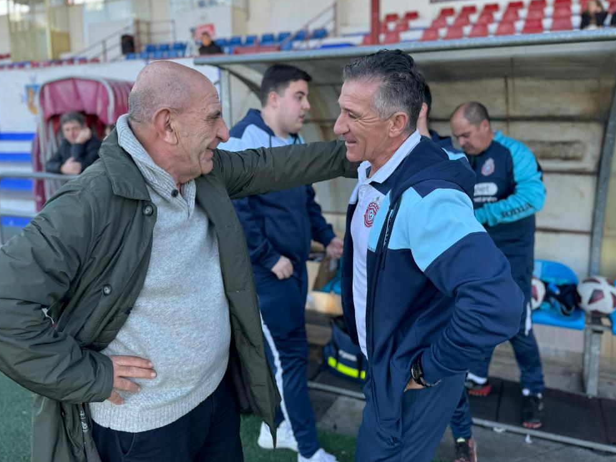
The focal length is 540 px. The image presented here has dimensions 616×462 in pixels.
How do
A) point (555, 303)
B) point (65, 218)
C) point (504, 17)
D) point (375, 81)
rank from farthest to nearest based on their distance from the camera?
point (504, 17) > point (555, 303) > point (375, 81) > point (65, 218)

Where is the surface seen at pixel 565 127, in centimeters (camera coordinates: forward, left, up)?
(386, -185, 74)

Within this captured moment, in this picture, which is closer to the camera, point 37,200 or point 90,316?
point 90,316

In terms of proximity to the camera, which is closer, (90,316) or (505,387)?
(90,316)

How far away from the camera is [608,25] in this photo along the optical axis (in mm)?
9177

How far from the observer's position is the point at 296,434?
2698mm

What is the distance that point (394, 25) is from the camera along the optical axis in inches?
514

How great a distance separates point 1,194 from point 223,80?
9.25 metres

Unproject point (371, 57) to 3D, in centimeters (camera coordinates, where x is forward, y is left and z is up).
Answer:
(164, -19, 53)

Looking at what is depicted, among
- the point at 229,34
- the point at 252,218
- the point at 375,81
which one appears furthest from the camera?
the point at 229,34

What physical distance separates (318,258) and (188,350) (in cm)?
274

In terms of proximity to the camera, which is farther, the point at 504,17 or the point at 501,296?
the point at 504,17

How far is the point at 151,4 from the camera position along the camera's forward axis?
17.8 meters

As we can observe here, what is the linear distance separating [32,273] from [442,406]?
4.08 ft

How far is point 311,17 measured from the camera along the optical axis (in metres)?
14.6

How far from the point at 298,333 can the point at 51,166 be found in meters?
3.39

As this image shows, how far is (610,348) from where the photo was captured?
390 centimetres

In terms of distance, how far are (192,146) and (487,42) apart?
1684 mm

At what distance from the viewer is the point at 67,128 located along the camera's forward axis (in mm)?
4926

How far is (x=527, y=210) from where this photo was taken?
10.0 ft

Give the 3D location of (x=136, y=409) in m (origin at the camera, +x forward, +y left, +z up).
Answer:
(1.49, 0.48, -0.50)

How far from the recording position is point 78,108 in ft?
21.0

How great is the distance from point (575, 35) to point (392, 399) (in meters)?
1.79
